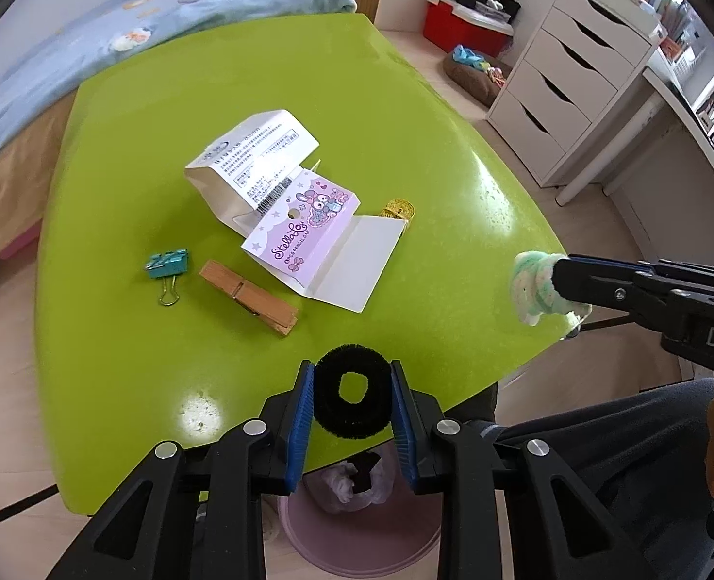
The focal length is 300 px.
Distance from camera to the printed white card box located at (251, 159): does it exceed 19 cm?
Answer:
no
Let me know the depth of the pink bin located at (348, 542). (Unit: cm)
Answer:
30.8 cm
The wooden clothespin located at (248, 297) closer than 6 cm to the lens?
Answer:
no
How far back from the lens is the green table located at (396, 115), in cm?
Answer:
24.7 cm
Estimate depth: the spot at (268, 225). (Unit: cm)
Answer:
15.1 cm
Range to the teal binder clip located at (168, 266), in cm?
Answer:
15.1 cm
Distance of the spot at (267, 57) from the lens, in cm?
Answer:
26.5 cm
